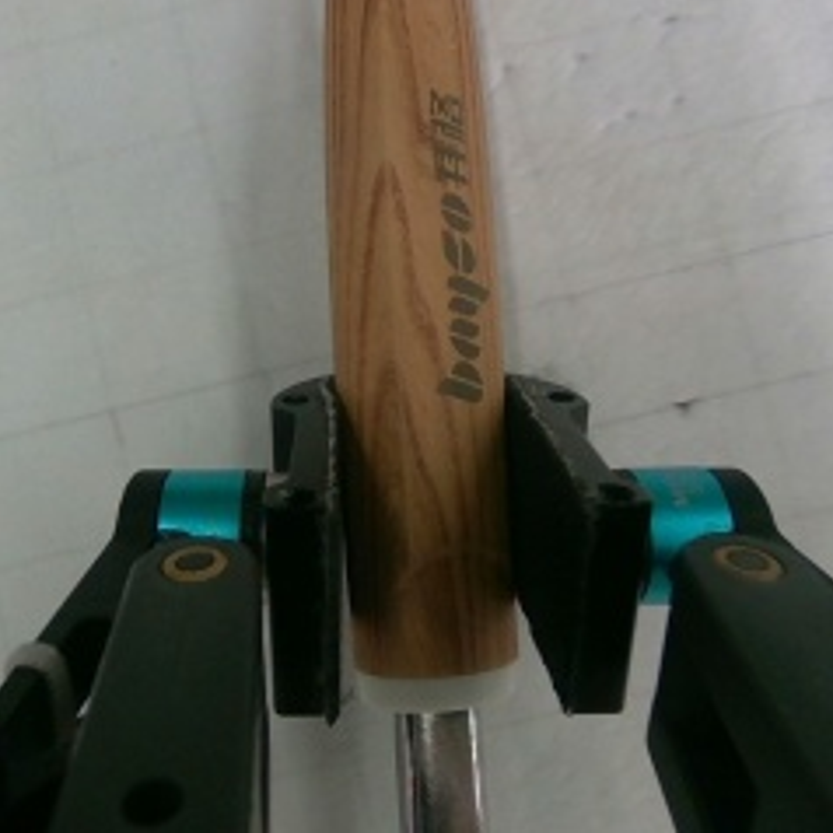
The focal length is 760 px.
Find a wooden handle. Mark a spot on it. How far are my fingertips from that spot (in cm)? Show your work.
Where the fingertips would meet: at (402, 456), depth ≈ 11.2 cm
Wooden handle: at (418, 341), depth ≈ 8.2 cm
Forward = object depth - fingertip depth = 8.2 - 11.2 = -3.0 cm
Right of the fingertips ≈ -0.1 cm
Down from the fingertips ≈ -1.4 cm
Straight-line distance = √(forward² + right² + down²) = √((-3.0)² + (-0.1)² + (-1.4)²) = 3.3 cm
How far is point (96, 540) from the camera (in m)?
0.113
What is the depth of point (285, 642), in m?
0.069
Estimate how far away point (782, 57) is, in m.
0.111
